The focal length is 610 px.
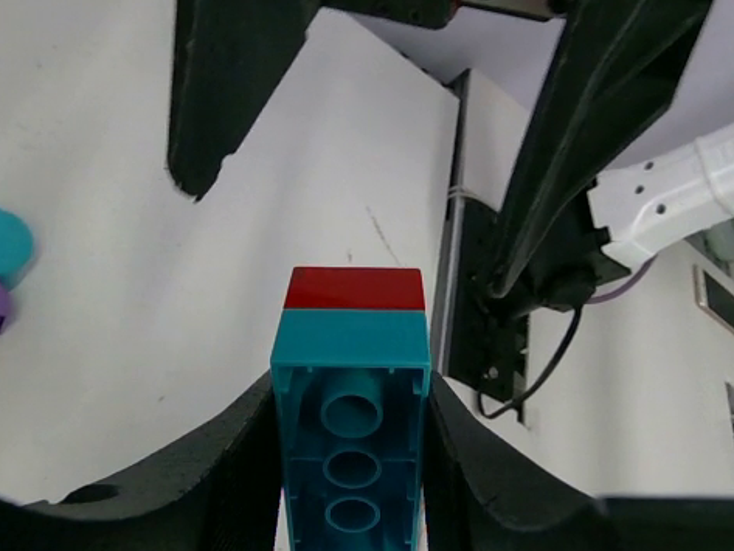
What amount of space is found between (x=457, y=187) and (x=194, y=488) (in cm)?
56.6

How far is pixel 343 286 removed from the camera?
0.458ft

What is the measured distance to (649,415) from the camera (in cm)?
68.0

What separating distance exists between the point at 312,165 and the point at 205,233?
0.413 ft

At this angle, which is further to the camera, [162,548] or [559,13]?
[559,13]

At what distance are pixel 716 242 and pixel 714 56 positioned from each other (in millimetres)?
410

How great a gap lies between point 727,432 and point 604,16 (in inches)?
32.80

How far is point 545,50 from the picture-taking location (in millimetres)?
677

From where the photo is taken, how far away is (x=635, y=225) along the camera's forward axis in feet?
1.408

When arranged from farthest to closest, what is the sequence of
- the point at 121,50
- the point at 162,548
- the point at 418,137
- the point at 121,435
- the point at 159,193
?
the point at 418,137
the point at 121,50
the point at 159,193
the point at 121,435
the point at 162,548

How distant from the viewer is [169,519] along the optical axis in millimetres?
64

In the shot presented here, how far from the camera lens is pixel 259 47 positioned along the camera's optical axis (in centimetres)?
15.1

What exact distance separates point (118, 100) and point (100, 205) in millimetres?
87

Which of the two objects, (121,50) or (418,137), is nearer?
(121,50)

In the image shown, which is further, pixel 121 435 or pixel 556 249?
pixel 556 249

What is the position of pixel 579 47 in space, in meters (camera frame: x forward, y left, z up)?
(0.106, -0.037, 0.039)

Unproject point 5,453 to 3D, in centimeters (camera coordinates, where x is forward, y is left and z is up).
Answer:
(30.9, 18.6, -9.2)

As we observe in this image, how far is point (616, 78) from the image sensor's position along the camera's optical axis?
0.393 feet

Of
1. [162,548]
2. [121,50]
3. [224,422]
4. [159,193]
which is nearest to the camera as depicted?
[162,548]

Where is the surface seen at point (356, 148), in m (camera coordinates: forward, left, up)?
(0.555, 0.009, 0.114)

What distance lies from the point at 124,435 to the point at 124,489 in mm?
299

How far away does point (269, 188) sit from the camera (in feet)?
1.571

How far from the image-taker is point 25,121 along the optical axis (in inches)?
15.17
